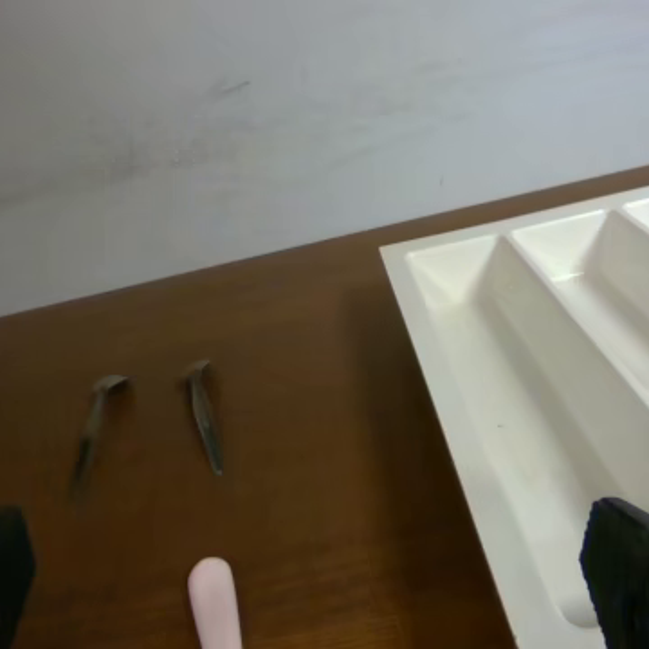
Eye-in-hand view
Sideways distance, fingertips to the slim metal utensil at 199,402 (m)?
left by 0.082
After going 0.1 metres forward, am I still short of the slim metal utensil at 199,402? Write 1 for yes and 0 for no.
1
